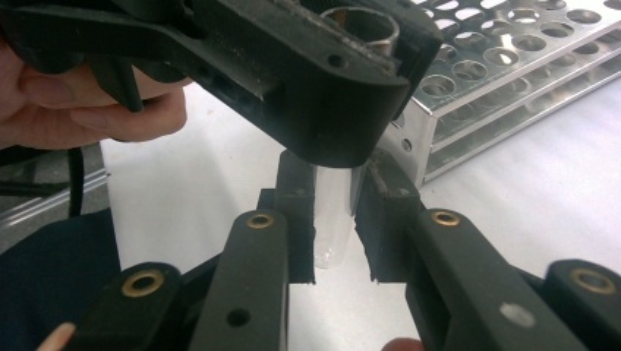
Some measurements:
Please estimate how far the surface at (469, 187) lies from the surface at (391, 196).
16.7cm
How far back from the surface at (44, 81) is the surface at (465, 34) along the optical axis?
7.9cm
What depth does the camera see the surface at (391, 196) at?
7.8cm
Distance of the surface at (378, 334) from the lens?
17.0cm
